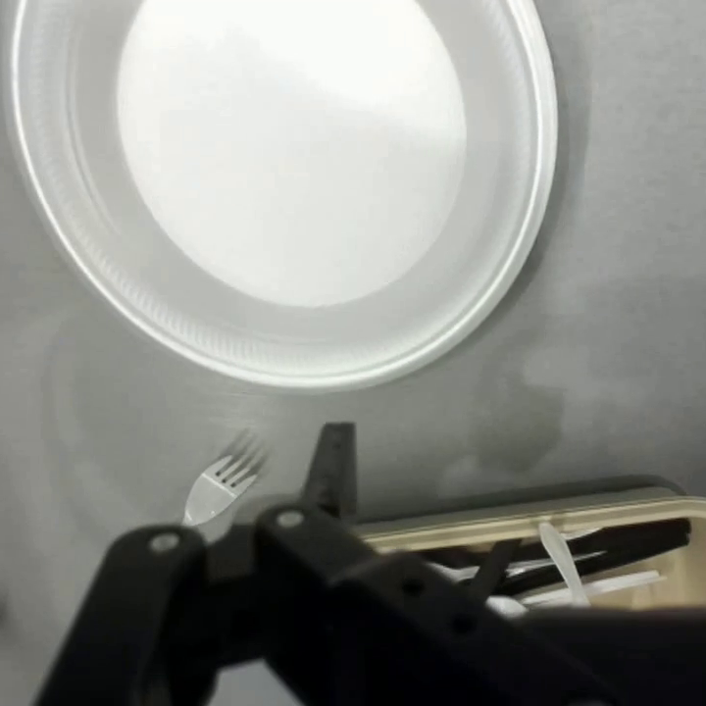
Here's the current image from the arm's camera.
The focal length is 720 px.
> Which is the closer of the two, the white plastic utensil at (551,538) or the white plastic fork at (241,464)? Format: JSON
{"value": "white plastic utensil"}
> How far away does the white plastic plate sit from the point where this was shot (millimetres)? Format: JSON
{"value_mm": 317}
